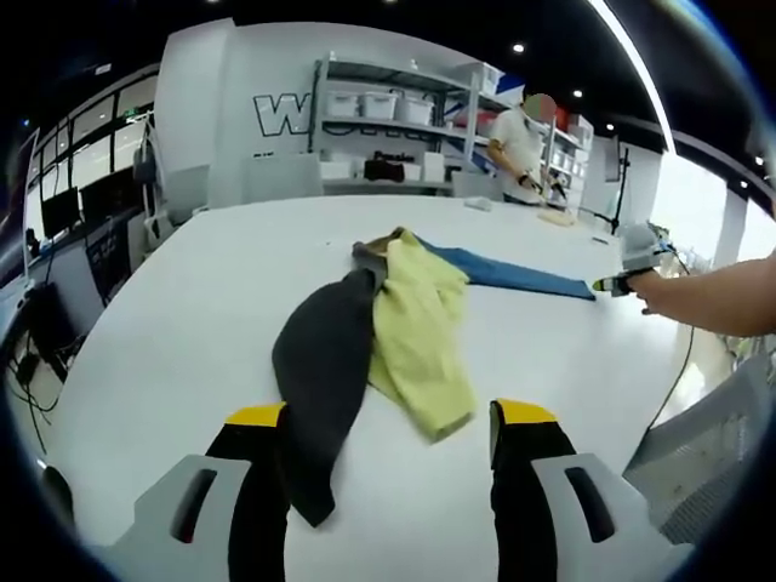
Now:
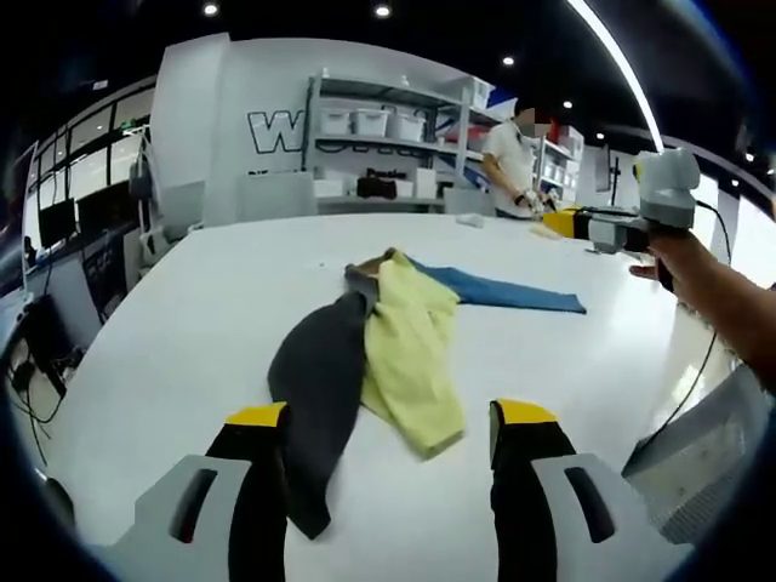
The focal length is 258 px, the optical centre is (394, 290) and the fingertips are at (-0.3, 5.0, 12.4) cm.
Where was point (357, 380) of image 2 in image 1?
[364, 358]
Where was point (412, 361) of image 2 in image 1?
[422, 339]
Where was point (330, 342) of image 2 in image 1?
[336, 321]
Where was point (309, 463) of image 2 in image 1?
[313, 449]
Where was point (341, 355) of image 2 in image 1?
[348, 333]
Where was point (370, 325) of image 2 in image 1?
[379, 302]
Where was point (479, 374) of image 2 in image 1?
[489, 354]
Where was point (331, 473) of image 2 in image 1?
[336, 457]
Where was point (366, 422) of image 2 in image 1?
[373, 402]
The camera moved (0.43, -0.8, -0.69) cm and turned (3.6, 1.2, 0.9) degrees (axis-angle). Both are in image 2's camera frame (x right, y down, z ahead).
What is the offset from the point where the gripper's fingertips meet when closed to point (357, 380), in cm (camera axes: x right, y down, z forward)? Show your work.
Match in image 1: (364, 358)
Lens distortion: small
Corrected for the turn = (364, 358) rotated by (-3.6, -1.2, -0.9) degrees = (359, 376)
Disparity in y = 376 − 380 = -4 px, too small to triangulate
Estimated depth ≈ 23.5 cm
Right of the camera ≈ -3.5 cm
Down from the camera ≈ 8.5 cm
From the fingertips = (right, down, depth) − fingertips = (-3.5, 8.5, 23.5) − (-0.3, 5.0, 12.4) = (-3.2, 3.5, 11.1) cm
Between the fingers? no
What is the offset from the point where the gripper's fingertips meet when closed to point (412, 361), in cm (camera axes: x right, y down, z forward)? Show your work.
Match in image 1: (422, 339)
Lens distortion: small
Corrected for the turn = (422, 339) rotated by (-3.6, -1.2, -0.9) degrees = (418, 355)
Disparity in x = 418 − 412 = 6 px, too small to triangulate
Estimated depth ≈ 25.3 cm
Right of the camera ≈ 1.9 cm
Down from the camera ≈ 7.2 cm
From the fingertips = (right, down, depth) − fingertips = (1.9, 7.2, 25.3) − (-0.3, 5.0, 12.4) = (2.2, 2.2, 12.9) cm
Between the fingers? no
